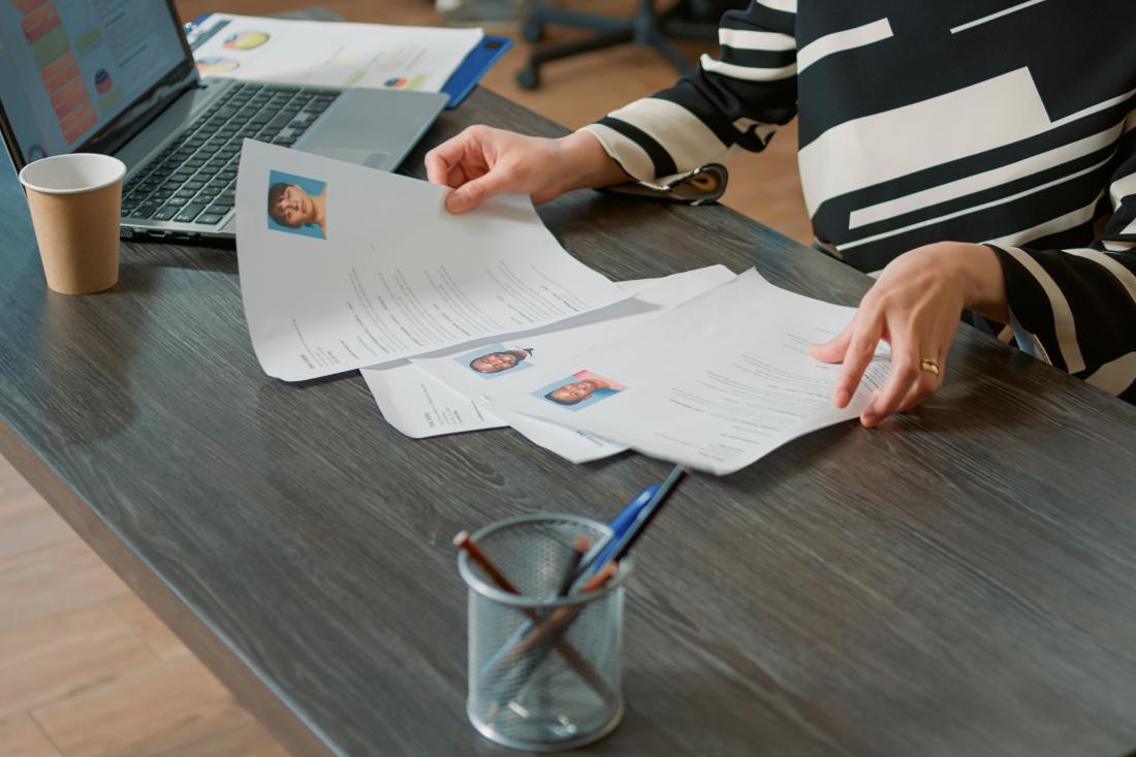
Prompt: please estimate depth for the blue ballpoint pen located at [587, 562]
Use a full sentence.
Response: The camera sees the blue ballpoint pen located at [587, 562] at a depth of 98.5 centimetres.

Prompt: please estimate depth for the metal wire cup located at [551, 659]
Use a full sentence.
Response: The camera sees the metal wire cup located at [551, 659] at a depth of 95.7 centimetres.

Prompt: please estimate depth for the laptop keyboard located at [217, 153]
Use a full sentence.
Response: The camera sees the laptop keyboard located at [217, 153] at a depth of 147.6 centimetres.

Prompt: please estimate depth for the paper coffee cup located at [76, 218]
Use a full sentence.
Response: The camera sees the paper coffee cup located at [76, 218] at a depth of 128.5 centimetres.

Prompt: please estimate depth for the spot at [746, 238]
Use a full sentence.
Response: The camera sees the spot at [746, 238] at a depth of 142.5 centimetres.

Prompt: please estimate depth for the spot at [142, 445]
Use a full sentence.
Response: The camera sees the spot at [142, 445] at a depth of 115.4 centimetres.

